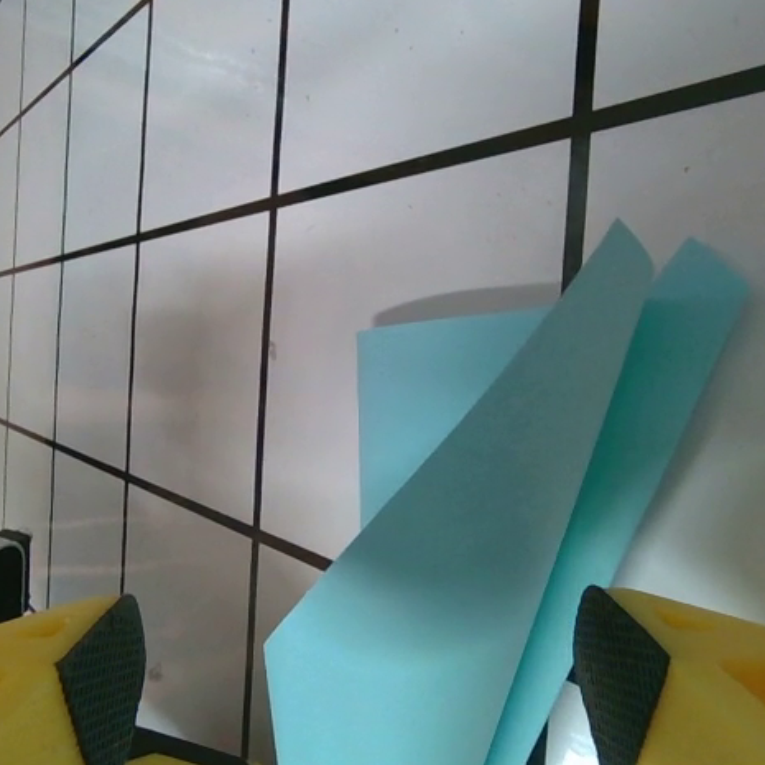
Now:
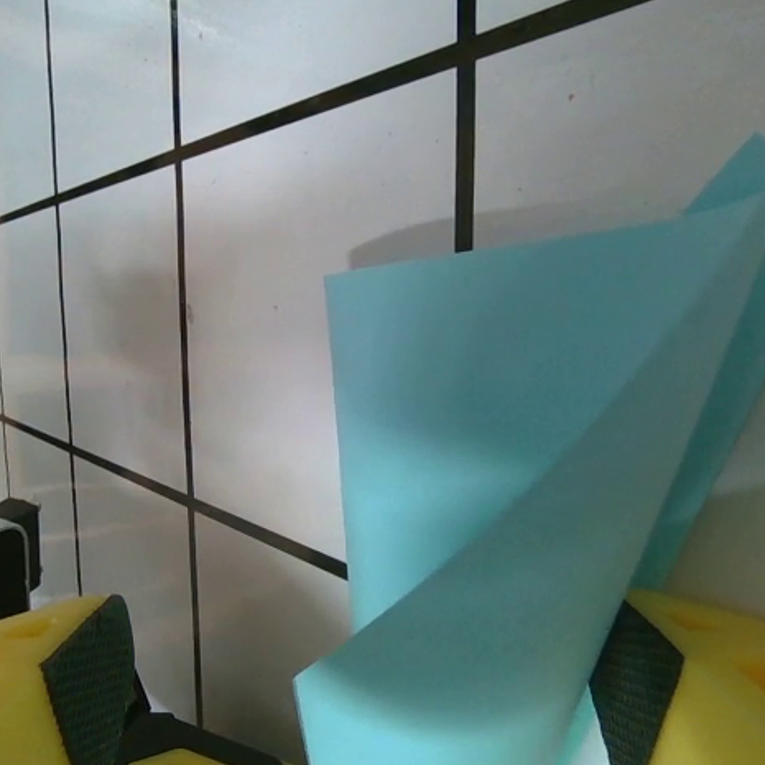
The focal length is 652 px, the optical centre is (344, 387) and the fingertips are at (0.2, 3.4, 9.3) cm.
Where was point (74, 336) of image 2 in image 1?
[141, 366]
